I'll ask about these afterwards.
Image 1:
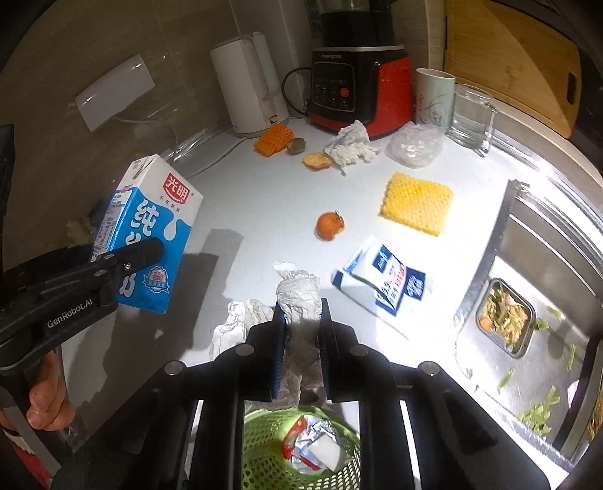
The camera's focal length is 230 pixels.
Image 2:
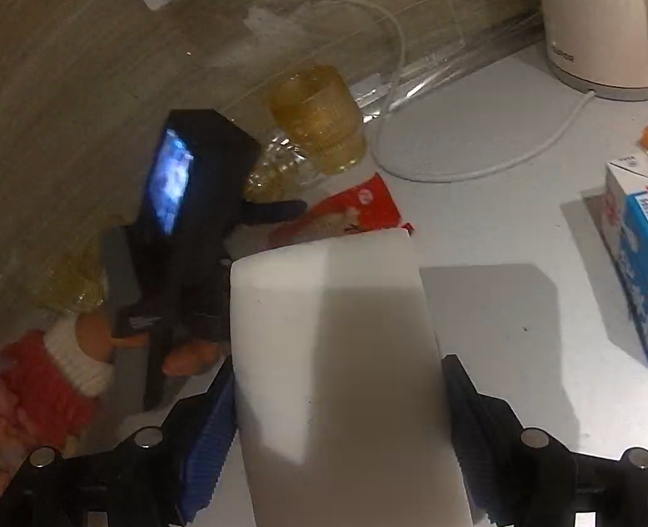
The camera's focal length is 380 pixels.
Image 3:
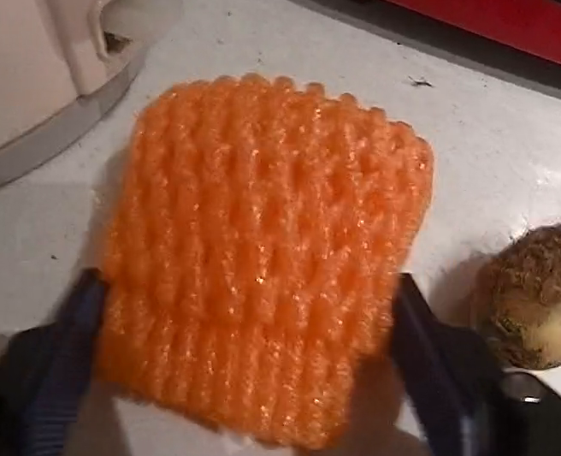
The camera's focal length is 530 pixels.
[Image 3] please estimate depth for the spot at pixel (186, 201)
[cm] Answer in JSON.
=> {"answer_cm": 10.3}
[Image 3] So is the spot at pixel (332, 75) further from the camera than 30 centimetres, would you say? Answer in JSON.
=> {"answer": false}
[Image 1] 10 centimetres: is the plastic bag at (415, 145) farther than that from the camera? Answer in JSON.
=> {"answer": true}
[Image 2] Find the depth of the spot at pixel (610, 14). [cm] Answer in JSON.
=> {"answer_cm": 20.1}
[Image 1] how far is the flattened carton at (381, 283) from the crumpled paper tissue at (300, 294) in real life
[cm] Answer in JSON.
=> {"answer_cm": 13.9}
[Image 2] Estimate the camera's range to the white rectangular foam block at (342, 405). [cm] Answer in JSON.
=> {"answer_cm": 10.3}
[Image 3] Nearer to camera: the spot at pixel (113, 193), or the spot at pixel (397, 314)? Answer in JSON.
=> {"answer": "spot at pixel (397, 314)"}
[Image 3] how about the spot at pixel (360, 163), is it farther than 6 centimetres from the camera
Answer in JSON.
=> {"answer": true}
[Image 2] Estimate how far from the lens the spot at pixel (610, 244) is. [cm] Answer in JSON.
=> {"answer_cm": 19.4}
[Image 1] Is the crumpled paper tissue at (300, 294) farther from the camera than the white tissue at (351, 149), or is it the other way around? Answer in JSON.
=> {"answer": "white tissue"}
